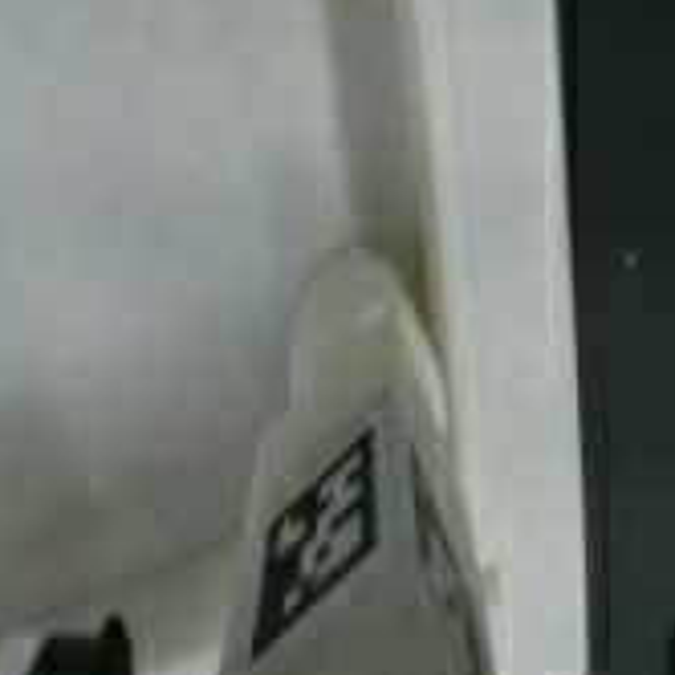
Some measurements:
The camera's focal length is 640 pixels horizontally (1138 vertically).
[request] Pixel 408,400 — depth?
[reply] 106 mm.
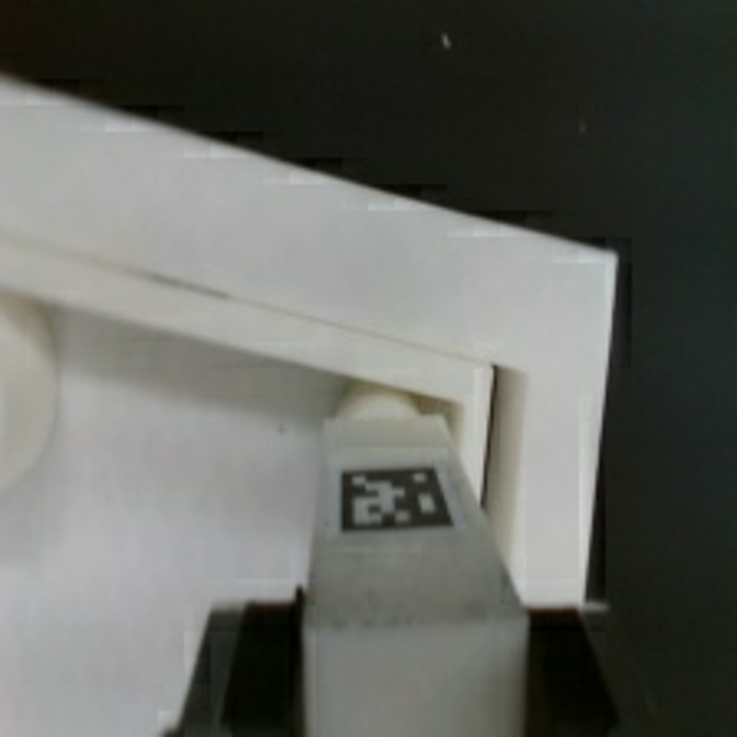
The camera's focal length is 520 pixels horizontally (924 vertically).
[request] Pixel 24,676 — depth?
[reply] 162 mm.
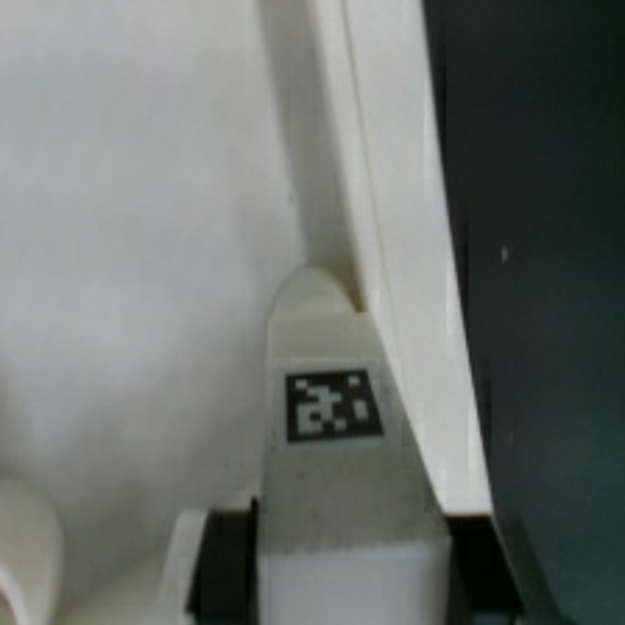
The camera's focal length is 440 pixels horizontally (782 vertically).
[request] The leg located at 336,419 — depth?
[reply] 84 mm.
